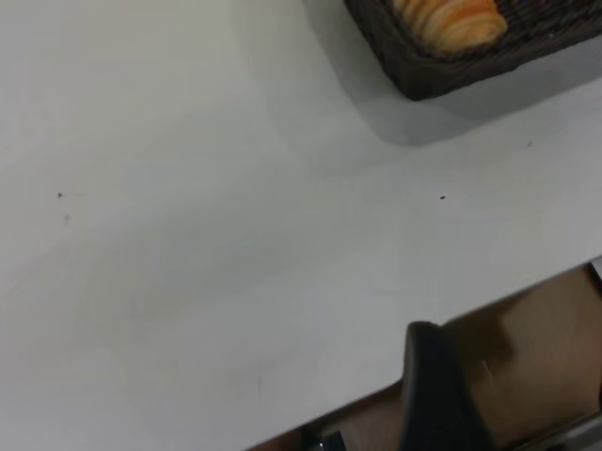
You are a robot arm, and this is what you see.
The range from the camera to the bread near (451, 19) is forty centimetres.
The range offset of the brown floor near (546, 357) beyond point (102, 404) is fifty-nine centimetres.
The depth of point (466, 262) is forty-three centimetres.
